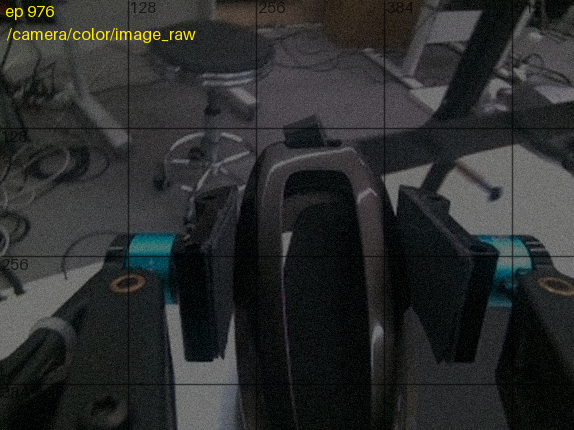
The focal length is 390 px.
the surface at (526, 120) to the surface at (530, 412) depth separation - 0.157 m
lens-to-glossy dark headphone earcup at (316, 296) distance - 0.092 m
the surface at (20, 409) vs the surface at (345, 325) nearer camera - the surface at (20, 409)
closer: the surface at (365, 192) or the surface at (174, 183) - the surface at (365, 192)
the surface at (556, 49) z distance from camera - 2.840 m
